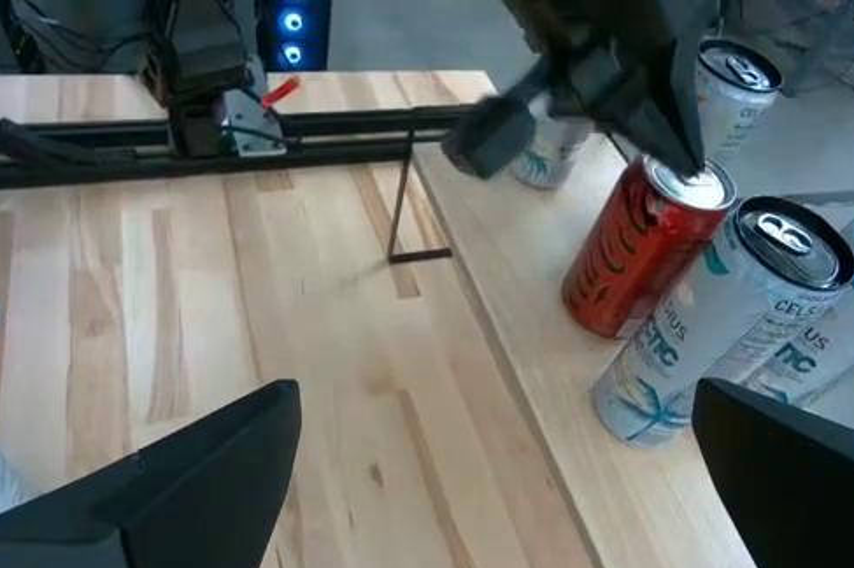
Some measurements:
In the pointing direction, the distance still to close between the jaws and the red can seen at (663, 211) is twenty-one centimetres.
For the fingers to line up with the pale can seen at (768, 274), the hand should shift eleven centimetres right.
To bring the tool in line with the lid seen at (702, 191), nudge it right.
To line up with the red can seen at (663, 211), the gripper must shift right.
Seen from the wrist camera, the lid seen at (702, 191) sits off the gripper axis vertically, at one centimetre up.
